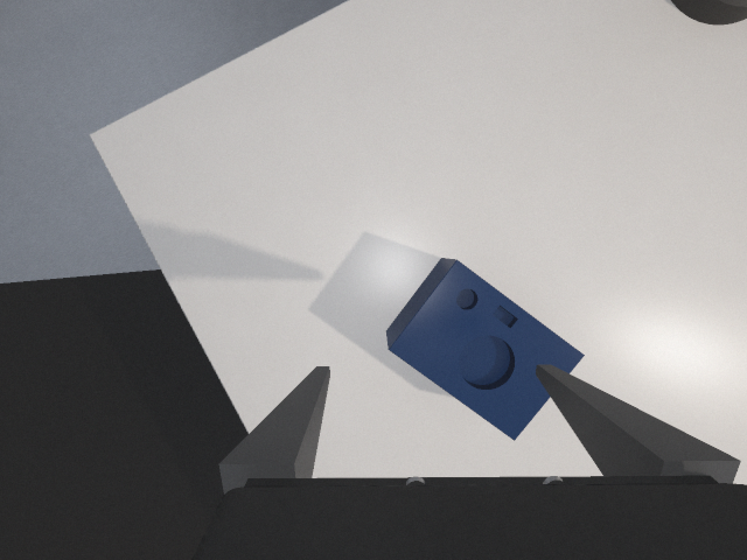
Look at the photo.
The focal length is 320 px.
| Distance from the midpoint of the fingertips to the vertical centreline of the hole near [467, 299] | 39 millimetres |
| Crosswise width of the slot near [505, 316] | 7 millimetres |
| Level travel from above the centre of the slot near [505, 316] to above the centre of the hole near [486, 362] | 31 millimetres |
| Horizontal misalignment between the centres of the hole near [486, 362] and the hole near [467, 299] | 42 millimetres |
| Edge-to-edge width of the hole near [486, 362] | 35 millimetres |
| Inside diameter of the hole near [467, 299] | 13 millimetres |
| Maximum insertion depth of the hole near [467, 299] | 8 millimetres |
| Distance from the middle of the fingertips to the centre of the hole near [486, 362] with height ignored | 44 millimetres |
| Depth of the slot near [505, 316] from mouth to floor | 5 millimetres |
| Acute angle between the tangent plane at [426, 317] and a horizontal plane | 0 deg |
